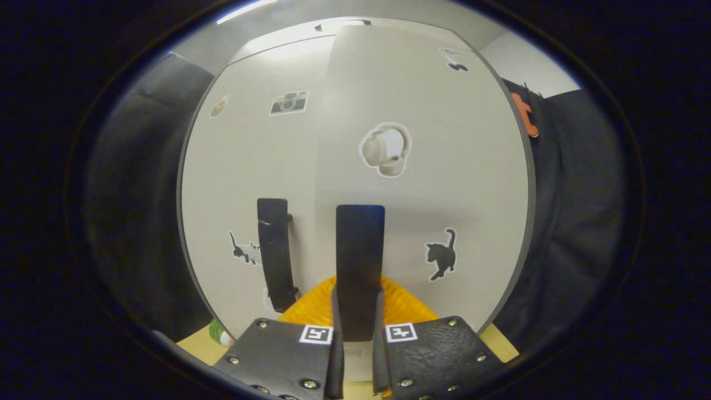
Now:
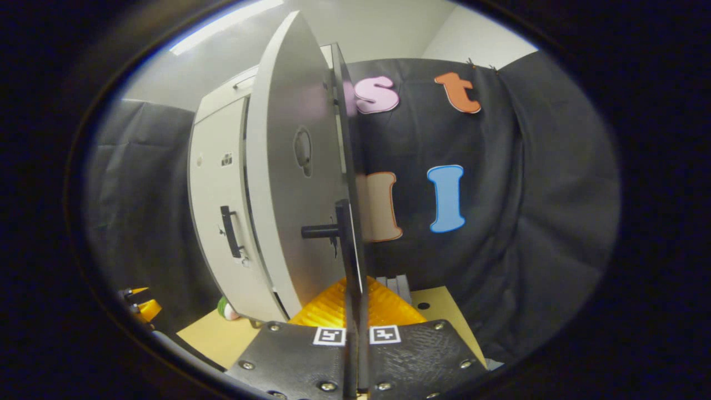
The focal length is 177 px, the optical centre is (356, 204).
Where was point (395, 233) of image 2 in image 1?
hidden
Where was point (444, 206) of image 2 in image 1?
hidden
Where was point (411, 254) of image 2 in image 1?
hidden
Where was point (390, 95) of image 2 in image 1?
hidden
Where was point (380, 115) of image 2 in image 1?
hidden
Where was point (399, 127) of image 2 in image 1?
hidden
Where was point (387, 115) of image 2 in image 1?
hidden
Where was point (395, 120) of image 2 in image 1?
hidden
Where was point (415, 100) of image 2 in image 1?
hidden
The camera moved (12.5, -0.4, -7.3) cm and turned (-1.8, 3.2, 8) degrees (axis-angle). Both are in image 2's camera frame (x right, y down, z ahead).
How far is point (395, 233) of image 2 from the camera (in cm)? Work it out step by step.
Match in image 1: hidden, so can't triangulate
Depth ≈ 47.0 cm
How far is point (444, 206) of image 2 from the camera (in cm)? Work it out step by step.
Match in image 1: hidden, so can't triangulate
Depth ≈ 45.6 cm
